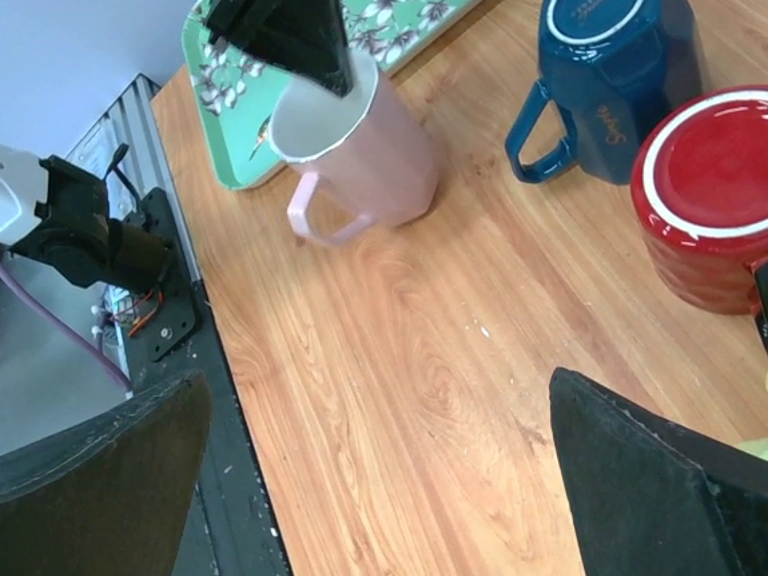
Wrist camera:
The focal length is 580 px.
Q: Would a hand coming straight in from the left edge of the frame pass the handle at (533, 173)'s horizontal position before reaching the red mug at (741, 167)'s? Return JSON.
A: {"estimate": "yes"}
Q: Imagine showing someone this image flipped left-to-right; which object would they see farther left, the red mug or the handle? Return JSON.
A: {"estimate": "the red mug"}
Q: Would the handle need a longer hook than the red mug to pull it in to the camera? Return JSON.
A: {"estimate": "yes"}
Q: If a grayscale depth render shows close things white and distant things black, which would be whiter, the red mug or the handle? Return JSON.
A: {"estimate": "the red mug"}
